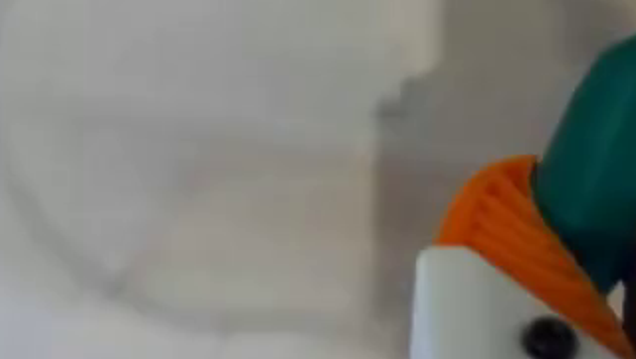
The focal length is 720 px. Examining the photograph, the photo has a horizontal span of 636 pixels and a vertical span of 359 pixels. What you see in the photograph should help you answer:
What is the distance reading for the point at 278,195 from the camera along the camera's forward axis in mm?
327

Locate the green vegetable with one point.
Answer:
(611, 153)

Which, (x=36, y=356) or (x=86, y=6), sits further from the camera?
(x=36, y=356)

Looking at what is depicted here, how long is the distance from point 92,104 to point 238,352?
0.132m

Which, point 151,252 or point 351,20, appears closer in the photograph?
point 351,20

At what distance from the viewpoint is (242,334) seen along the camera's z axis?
347 millimetres

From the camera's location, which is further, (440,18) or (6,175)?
(6,175)

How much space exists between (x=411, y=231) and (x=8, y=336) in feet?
0.636

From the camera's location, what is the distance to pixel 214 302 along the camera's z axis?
0.344 metres

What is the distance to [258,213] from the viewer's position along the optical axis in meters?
0.330

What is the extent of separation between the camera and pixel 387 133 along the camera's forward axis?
315 mm

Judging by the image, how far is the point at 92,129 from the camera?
325 millimetres

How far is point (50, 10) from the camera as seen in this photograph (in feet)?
1.024

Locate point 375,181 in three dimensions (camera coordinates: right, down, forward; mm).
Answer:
(26, 1, 322)

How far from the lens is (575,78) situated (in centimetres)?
30.1

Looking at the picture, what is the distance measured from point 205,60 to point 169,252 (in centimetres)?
9.0

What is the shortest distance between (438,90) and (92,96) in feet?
0.488

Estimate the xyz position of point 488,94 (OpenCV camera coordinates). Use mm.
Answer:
(74, -37, 306)
